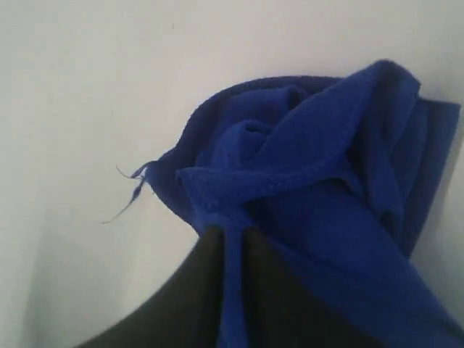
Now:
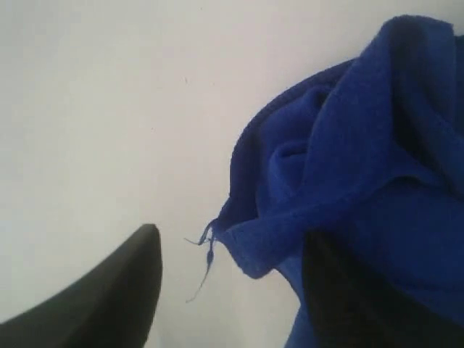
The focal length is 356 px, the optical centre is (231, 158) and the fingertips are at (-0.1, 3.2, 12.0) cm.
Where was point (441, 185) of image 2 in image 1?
[361, 195]
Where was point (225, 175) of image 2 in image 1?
[180, 126]
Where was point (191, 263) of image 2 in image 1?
[113, 193]
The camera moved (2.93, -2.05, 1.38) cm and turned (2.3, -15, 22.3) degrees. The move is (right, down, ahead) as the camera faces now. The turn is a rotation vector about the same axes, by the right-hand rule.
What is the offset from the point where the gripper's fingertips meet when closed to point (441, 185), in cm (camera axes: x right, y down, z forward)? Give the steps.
Same point in image 1: (361, 195)
Lens distortion: small
Without the rotation = (361, 195) rotated by (-2.3, 15, -22.3) degrees = (487, 136)
Disparity in y = 136 - 185 = -49 px
Pixels from centre = 136 - 158 = -22 px
Depth = (focal length * move down - pixels from centre * move ahead) / disparity = (356 * (-2.05) - (-22) * 1.38) / (-49) = (-729.8 - (-30.36)) / (-49) = -699.44 / (-49) = 14.3 cm
Right of the camera = (x - centre x) * depth / focal length = (441 - 231) * 14.3 / 356 = 8.4 cm
Down from the camera = (y - centre y) * depth / focal length = (185 - 158) * 14.3 / 356 = 1.1 cm
Offset = (right, down, depth) - fingertips = (8.4, 1.1, 14.3) - (-0.1, 3.2, 12.0) = (8.5, -2.1, 2.3) cm
Between the fingers? no
